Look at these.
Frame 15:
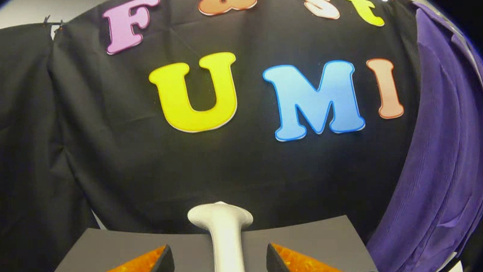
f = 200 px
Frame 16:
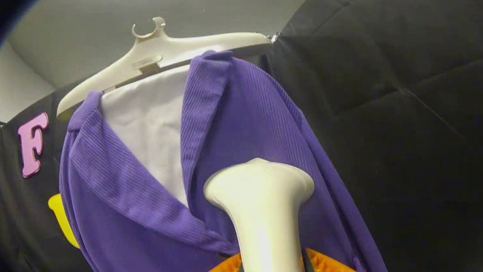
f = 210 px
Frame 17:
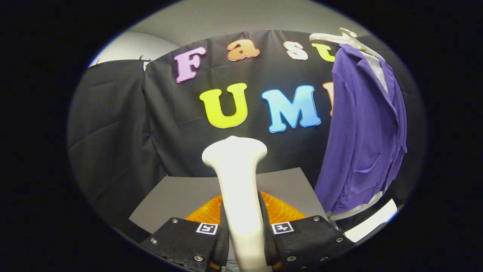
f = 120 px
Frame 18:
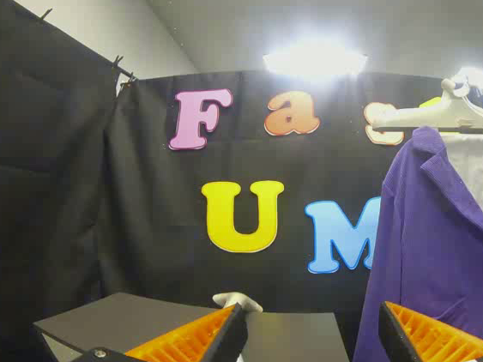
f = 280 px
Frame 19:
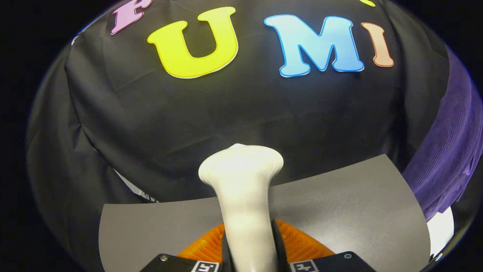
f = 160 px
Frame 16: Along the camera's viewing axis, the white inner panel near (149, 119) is 25.1 centimeters out.
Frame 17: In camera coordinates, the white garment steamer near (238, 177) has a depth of 12.8 centimeters.
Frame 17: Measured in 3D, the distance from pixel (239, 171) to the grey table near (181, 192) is 31.0 centimeters.
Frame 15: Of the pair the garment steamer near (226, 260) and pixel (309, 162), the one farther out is pixel (309, 162).
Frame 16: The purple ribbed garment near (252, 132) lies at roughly 24.5 centimeters from the camera.
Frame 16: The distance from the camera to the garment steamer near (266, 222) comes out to 12.1 centimeters.
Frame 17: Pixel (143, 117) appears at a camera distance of 65.2 centimeters.
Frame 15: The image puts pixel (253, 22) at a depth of 63.8 centimeters.
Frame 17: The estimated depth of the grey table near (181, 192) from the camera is 32.3 centimeters.
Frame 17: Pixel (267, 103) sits 73.5 centimeters from the camera.
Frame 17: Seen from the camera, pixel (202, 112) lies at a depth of 75.8 centimeters.
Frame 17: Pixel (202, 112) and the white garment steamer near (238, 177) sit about 73.4 centimeters from each other.
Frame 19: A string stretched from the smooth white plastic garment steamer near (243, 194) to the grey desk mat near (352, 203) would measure 12.8 centimeters.
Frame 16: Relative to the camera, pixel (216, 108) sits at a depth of 23.6 centimeters.
